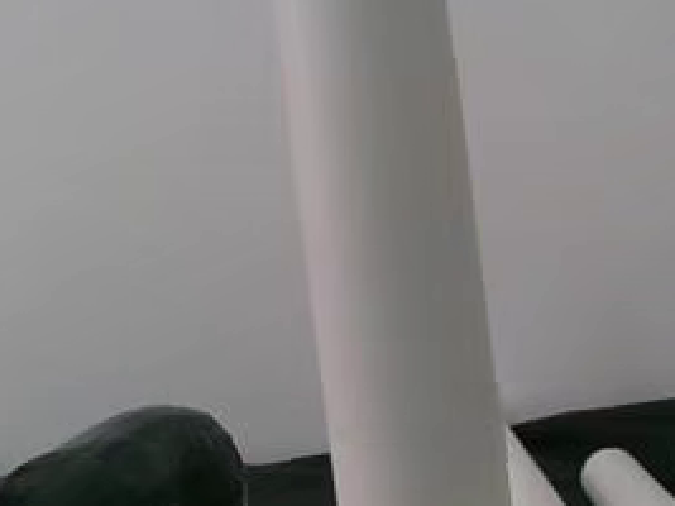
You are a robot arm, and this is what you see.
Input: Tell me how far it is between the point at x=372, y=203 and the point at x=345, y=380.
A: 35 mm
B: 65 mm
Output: A
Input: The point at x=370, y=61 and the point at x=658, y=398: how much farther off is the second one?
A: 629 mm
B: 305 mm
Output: B
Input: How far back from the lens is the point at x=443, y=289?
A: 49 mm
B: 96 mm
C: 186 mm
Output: C
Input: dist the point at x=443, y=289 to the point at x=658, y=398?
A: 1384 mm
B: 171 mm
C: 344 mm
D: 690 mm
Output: C
